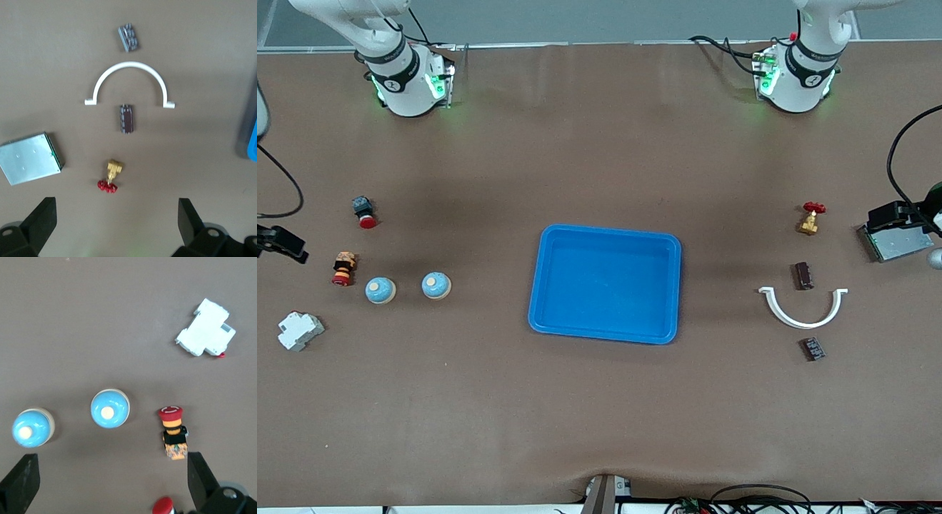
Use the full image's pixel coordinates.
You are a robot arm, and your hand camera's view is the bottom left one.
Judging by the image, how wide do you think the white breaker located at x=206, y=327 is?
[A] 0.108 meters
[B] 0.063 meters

[B]

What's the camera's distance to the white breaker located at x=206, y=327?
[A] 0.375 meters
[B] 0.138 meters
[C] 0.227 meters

[A]

